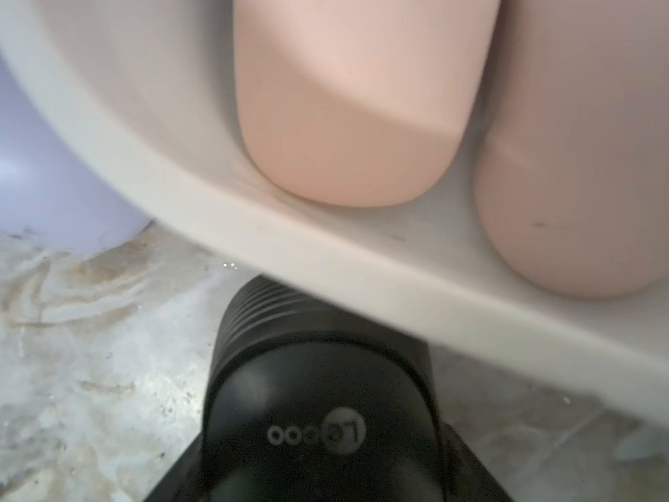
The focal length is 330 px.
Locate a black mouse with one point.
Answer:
[313,330]

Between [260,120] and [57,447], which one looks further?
[57,447]

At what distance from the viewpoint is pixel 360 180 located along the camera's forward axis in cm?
8.1

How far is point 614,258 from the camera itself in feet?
0.240

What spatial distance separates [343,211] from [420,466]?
5.9cm

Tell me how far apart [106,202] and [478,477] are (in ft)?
0.351

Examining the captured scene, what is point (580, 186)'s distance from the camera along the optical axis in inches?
2.68

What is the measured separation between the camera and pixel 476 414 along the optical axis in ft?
0.319

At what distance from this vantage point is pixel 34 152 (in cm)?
7.2

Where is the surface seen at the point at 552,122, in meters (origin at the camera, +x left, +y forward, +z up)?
(-0.044, 0.068, 0.024)

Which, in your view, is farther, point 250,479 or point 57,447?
point 57,447

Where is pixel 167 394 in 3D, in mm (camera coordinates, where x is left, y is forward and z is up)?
(52, 100, -41)

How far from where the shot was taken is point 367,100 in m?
0.072

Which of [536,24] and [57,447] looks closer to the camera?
[536,24]

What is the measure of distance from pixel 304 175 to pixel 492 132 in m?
0.046

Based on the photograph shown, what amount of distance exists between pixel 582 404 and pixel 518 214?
60 millimetres

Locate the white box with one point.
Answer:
(527, 340)

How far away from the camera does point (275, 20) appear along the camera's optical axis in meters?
0.068

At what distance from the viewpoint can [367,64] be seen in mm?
69
